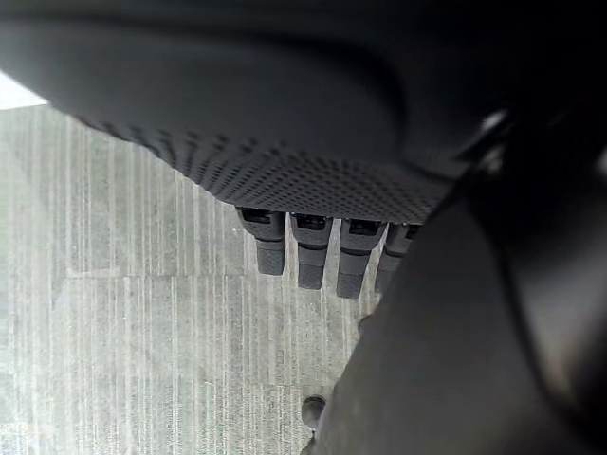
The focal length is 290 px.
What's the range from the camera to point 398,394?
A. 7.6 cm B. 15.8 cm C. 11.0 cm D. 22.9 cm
A
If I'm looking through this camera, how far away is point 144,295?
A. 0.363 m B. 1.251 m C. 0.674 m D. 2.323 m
C
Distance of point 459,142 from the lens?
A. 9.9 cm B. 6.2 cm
B
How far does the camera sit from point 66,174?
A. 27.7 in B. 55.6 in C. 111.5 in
A
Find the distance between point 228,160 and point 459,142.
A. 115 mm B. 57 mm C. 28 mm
B
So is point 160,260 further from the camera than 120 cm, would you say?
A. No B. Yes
A
